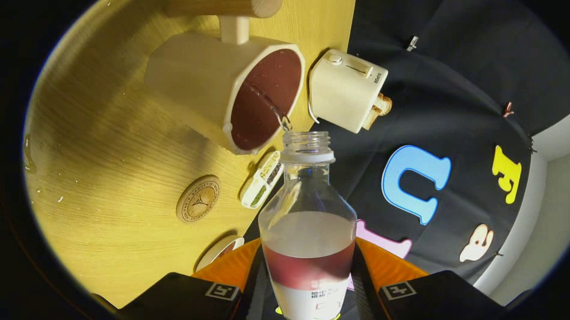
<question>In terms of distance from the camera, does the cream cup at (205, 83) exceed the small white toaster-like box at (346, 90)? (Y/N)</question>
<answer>N</answer>
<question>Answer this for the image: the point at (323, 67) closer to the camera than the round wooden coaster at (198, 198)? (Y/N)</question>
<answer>N</answer>
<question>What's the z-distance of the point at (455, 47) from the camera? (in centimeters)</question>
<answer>The z-distance from the camera to the point at (455, 47) is 55.5cm.</answer>
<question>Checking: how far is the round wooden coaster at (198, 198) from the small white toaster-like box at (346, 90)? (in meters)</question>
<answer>The distance from the round wooden coaster at (198, 198) to the small white toaster-like box at (346, 90) is 0.379m.</answer>
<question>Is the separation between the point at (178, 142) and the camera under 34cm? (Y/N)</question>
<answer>Y</answer>
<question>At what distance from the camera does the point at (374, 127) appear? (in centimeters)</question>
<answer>The distance from the camera to the point at (374, 127) is 75.9cm.</answer>
